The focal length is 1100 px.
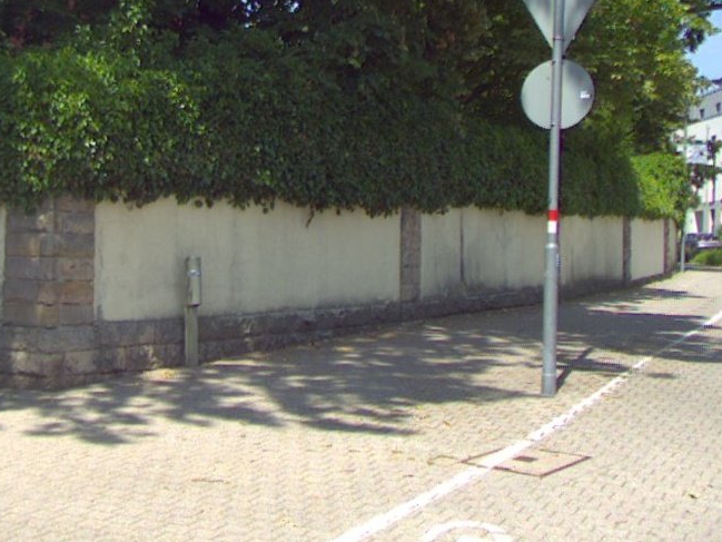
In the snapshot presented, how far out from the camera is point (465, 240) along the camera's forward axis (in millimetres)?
17001

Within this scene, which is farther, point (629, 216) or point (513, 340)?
point (629, 216)

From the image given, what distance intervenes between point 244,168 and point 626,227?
50.3 feet

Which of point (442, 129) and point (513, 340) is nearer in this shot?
point (513, 340)

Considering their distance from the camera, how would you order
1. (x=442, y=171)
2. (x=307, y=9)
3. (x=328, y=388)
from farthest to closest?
(x=442, y=171) → (x=307, y=9) → (x=328, y=388)

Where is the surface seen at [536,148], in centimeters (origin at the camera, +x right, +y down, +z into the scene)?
(269, -189, 1892)

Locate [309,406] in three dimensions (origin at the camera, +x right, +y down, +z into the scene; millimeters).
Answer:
(-427, 1059, 9151)

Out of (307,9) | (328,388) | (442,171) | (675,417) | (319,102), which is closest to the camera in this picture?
(675,417)

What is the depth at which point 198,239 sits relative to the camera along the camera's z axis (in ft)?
37.9

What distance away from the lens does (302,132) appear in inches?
491

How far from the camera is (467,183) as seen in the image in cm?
1643

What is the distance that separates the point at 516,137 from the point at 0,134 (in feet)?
33.5

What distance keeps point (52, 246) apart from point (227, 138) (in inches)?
98.8

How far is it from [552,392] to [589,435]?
1675 millimetres

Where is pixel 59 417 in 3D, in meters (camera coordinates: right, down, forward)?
(-2.31, 1.12, 8.38)

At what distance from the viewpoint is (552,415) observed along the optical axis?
9.29m

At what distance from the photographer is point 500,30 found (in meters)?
19.7

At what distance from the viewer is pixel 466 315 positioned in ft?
54.0

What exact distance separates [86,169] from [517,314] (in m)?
8.71

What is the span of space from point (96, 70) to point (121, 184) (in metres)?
1.08

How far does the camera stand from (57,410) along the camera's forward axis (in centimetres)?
865

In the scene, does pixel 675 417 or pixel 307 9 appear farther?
pixel 307 9

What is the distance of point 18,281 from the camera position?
32.4 ft
